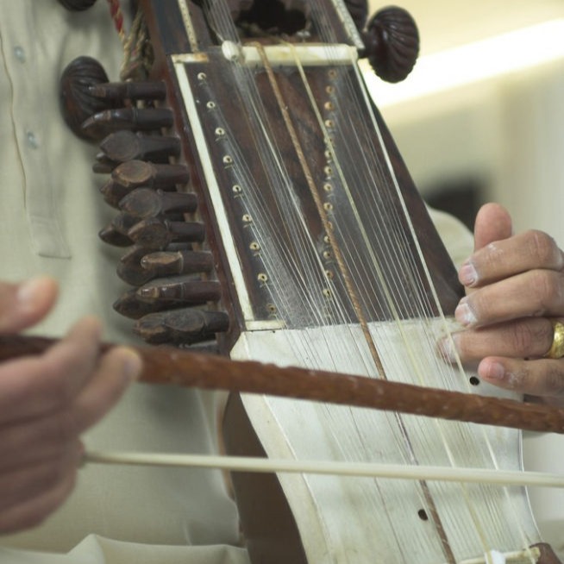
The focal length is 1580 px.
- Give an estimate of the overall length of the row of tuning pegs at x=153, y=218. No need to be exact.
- I'd guess 15cm.
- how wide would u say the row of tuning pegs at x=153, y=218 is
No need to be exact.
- Somewhere near 6cm.
